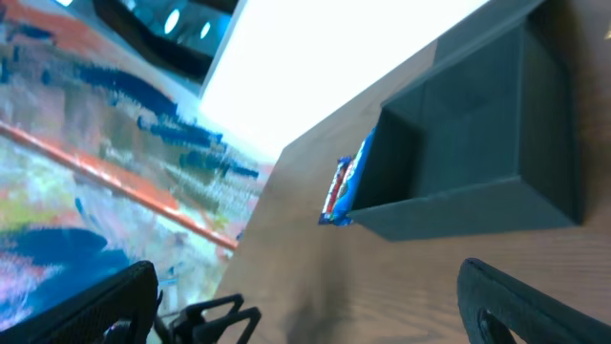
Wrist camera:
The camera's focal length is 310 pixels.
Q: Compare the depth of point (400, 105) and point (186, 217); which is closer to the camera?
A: point (400, 105)
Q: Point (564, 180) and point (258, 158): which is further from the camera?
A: point (258, 158)
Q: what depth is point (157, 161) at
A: 118.2 cm
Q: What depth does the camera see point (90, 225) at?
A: 105.4 cm
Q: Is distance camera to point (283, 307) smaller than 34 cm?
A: no
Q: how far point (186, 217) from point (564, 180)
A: 118.6 cm
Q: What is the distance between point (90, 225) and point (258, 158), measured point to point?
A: 66.5 cm
